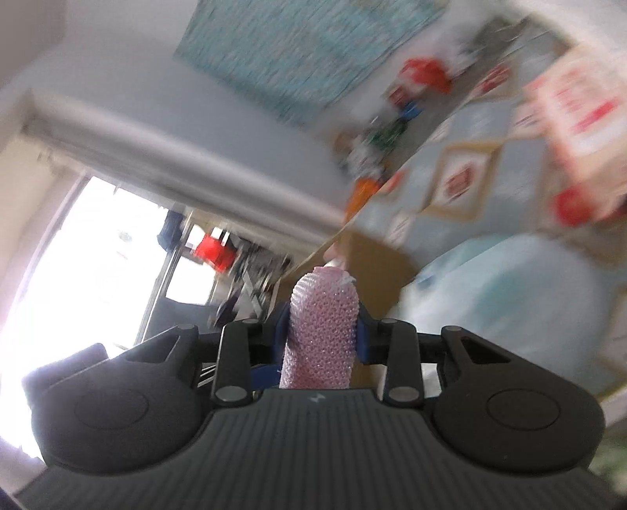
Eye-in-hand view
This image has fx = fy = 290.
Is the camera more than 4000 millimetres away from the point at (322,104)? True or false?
false
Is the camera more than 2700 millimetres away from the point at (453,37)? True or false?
false
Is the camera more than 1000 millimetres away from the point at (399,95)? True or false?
true
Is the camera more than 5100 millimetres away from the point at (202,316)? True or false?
false
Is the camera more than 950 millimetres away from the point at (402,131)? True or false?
true
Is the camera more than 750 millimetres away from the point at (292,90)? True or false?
true
